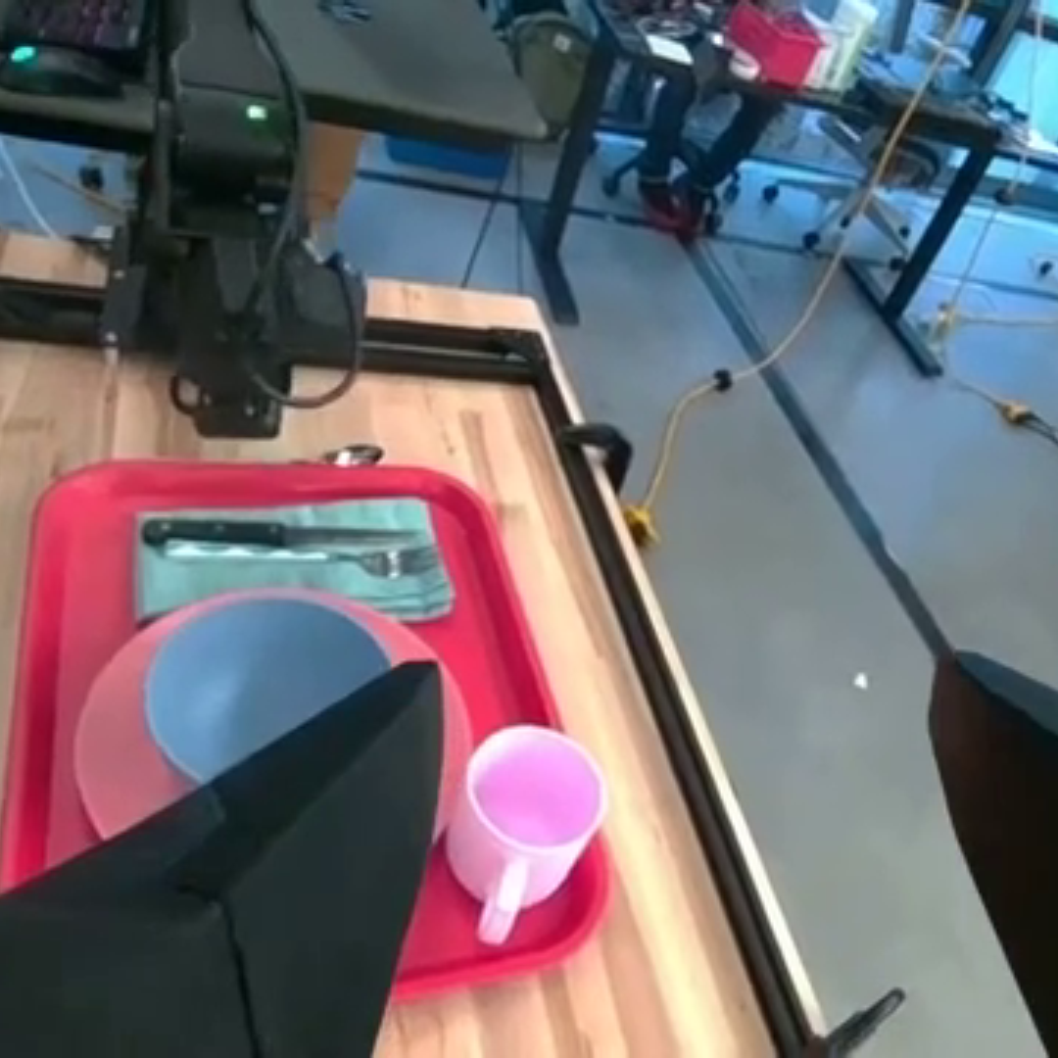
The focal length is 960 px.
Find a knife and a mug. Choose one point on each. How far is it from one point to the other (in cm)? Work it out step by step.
Knife: at (257, 533), depth ≈ 75.9 cm
Mug: at (530, 812), depth ≈ 61.3 cm
Gap across the image ≈ 28.9 cm
Depth gap = 75.9 − 61.3 = 14.6 cm
Straight-line distance = √(gap across the image² + depth gap²) = √(28.9² + 14.6²) = 32.4 cm
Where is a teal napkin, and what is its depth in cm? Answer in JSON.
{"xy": [177, 577], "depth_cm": 70.3}
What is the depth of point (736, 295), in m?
3.404
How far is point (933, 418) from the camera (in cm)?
316.7
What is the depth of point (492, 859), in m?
0.555
